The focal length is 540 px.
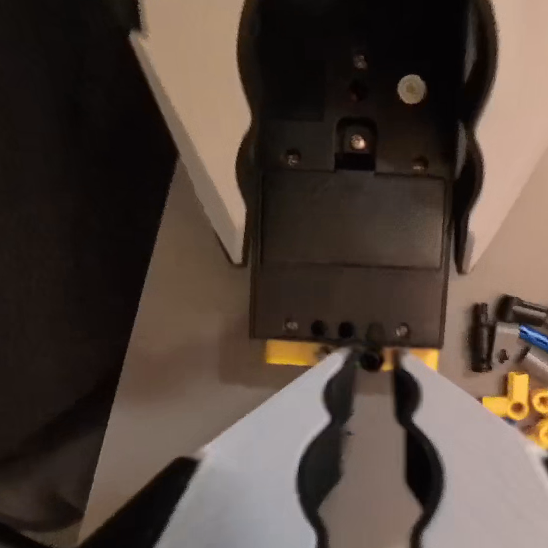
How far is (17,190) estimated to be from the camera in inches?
7.78

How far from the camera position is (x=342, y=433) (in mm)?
196

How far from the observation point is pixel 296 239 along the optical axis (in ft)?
0.525

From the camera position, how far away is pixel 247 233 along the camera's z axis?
158mm

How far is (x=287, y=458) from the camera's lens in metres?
0.092

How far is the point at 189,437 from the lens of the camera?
0.216m

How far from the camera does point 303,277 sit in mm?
158

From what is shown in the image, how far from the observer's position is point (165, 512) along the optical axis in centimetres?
8.2
